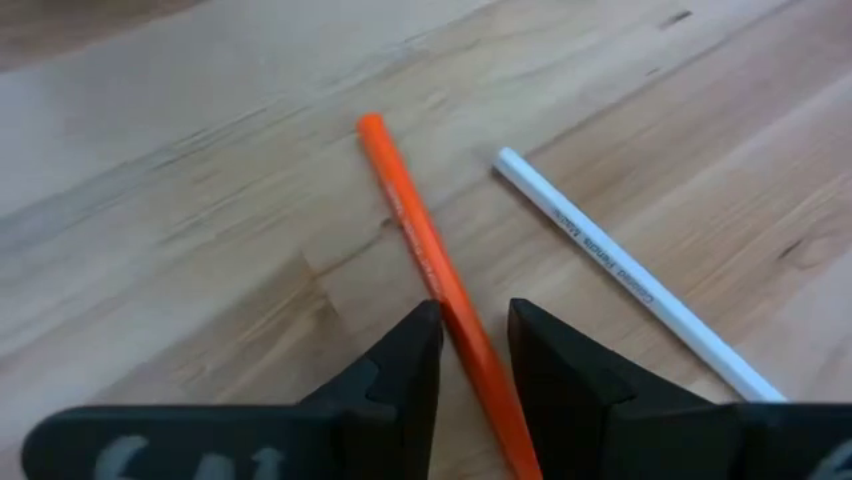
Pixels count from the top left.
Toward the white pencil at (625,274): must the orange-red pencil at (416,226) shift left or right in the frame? Right.
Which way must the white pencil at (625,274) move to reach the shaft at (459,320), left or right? Left.
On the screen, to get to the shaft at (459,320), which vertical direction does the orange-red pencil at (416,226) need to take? Down.
